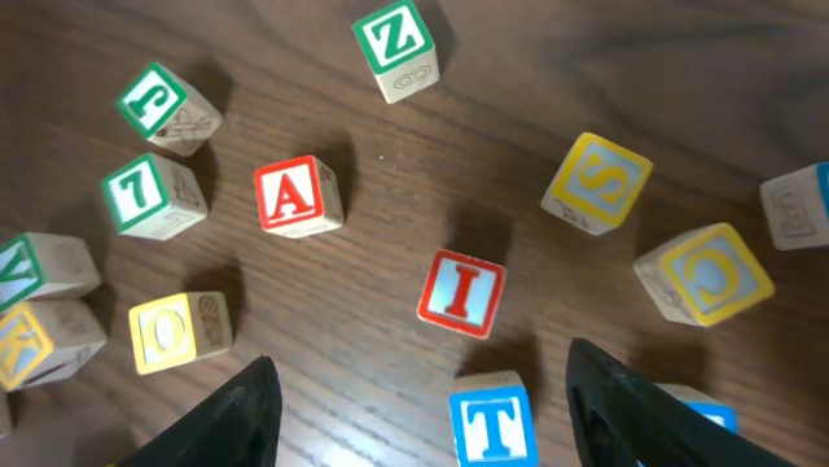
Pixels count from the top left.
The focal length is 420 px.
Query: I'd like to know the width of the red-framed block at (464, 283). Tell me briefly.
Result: Just about 30 mm.
